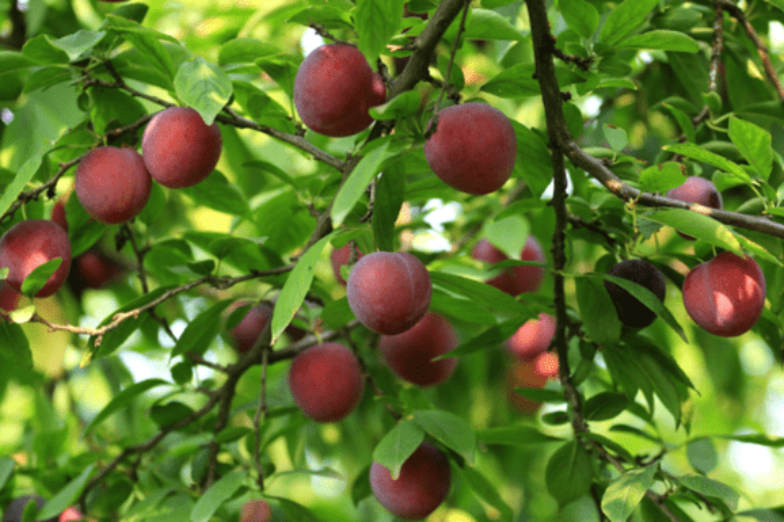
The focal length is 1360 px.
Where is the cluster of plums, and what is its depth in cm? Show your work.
Location: (113, 193)
Edge pixels: (7, 271), (216, 125)
Size in pixels = √((216 - 7)² + (271 - 125)²) = 255 px
Real size ≈ 12.0 cm
Depth = focal length × real size / size in pixels = 1360 × 12.0 / 255 = 64.0 cm
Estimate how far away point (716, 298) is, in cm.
59.2
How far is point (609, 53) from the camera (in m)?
0.61
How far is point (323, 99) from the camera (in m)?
0.58
